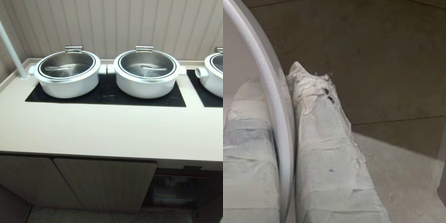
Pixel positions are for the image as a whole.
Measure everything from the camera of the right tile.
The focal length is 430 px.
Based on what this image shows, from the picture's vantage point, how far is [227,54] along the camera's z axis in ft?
0.467

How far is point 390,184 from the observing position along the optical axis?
1131 millimetres

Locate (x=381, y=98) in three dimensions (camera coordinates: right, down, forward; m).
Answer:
(0.110, -0.032, 1.117)

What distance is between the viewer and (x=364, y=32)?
1117 millimetres

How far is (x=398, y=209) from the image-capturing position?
44.60 inches

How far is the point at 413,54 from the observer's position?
3.646 ft

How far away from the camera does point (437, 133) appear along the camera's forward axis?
1.113 m

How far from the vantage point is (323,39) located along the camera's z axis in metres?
1.118

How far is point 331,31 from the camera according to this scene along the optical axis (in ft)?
3.668

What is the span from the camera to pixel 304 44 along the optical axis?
3.668 feet
